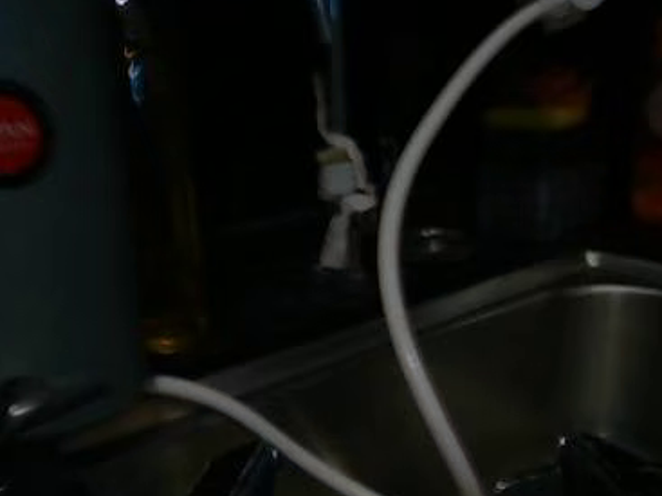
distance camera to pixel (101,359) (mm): 400
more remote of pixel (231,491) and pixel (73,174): pixel (73,174)
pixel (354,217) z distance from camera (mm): 547
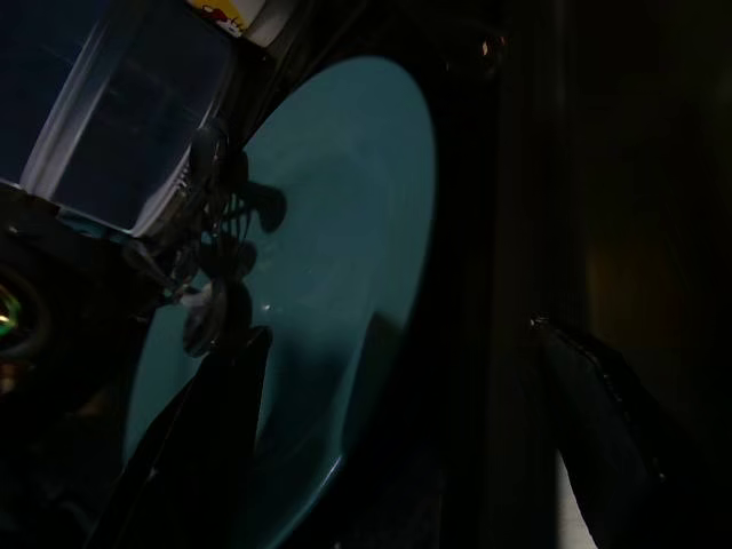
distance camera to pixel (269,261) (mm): 215
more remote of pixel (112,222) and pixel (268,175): pixel (112,222)
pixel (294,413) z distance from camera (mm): 146
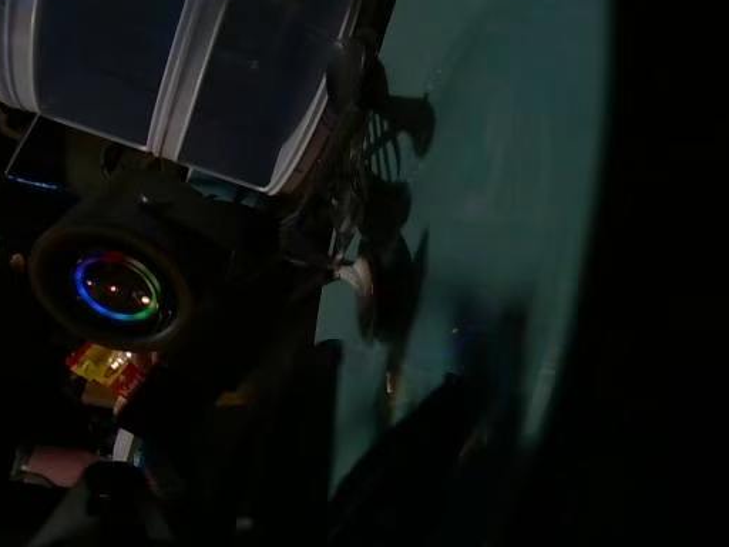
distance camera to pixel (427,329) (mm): 148
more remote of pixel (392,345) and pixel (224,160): pixel (224,160)
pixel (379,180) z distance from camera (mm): 203
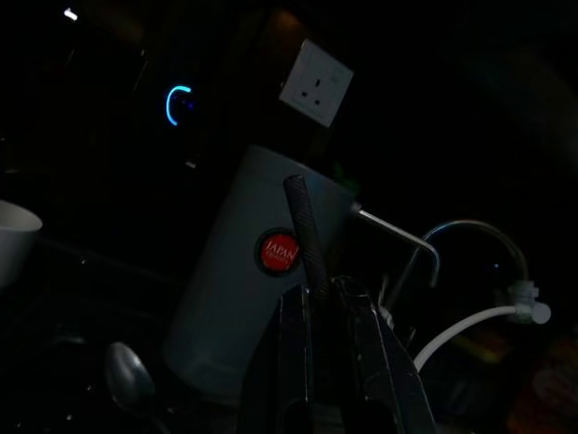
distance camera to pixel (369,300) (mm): 91
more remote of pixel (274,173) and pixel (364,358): pixel (274,173)
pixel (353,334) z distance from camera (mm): 81
